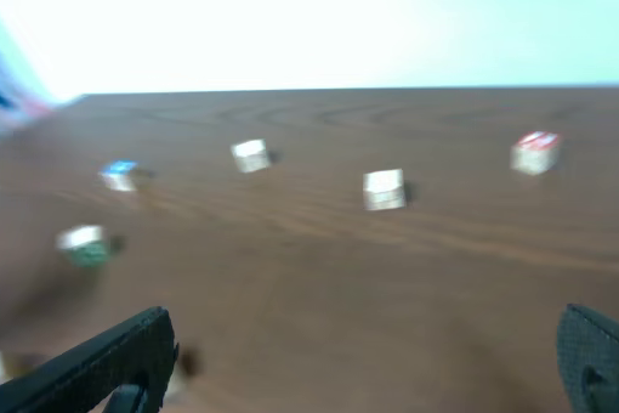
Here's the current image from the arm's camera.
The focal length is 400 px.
Relative to the gripper, how far over to the left or right is the stray block at <84, 244> in cm?
Answer: left 29.0
Going 66 centimetres along the direction the fingers point: short of the stray block at <84, 244> still? Answer yes or no.
Answer: no
